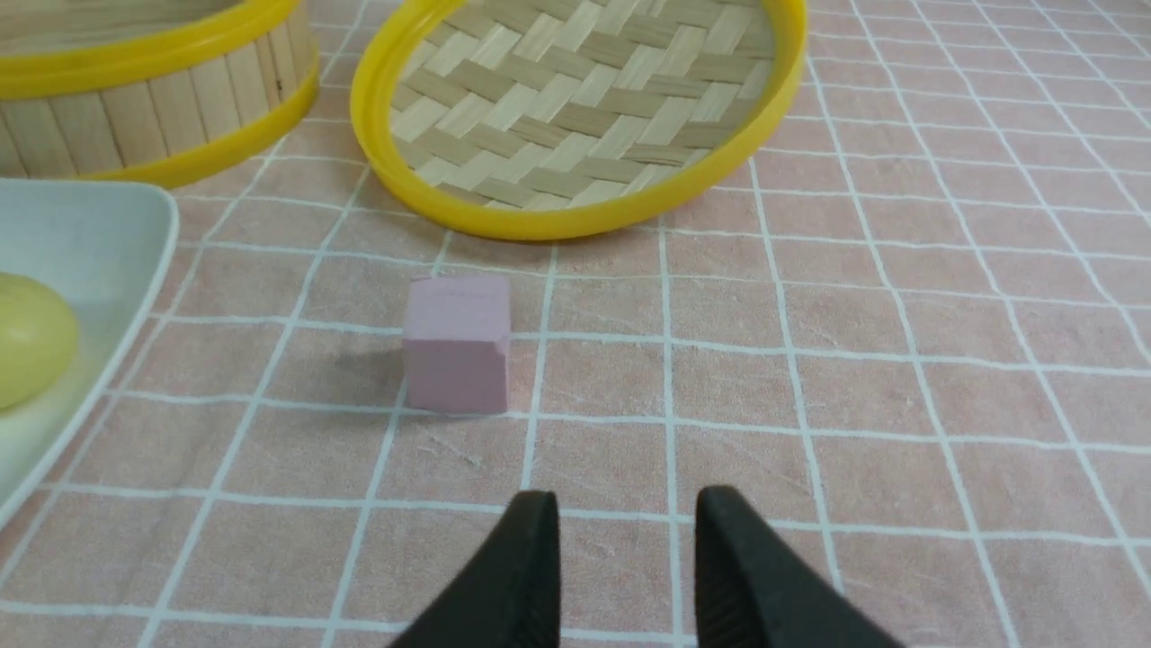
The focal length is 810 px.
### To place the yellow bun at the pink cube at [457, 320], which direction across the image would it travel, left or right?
right

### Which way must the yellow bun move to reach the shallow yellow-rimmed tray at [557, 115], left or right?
right

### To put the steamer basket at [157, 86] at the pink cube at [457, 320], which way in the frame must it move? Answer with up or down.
down

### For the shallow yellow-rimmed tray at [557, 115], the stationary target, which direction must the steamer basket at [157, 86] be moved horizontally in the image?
right

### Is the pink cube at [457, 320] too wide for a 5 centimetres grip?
no

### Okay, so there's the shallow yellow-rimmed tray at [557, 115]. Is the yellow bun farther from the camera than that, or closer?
closer

